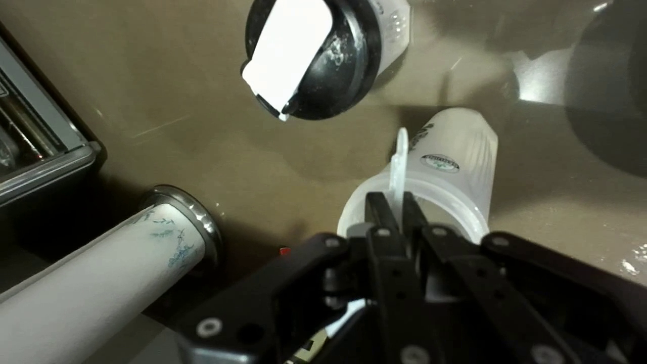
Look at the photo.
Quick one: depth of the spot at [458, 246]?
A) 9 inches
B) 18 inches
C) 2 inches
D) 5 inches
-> D)
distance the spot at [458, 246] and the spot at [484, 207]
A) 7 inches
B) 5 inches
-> B)
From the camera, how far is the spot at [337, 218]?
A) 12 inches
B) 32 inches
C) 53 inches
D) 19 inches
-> D)
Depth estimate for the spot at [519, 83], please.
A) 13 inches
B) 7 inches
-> A)
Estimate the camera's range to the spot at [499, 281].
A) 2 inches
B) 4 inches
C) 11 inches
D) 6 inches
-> B)
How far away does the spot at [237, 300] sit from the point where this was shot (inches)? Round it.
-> 4 inches
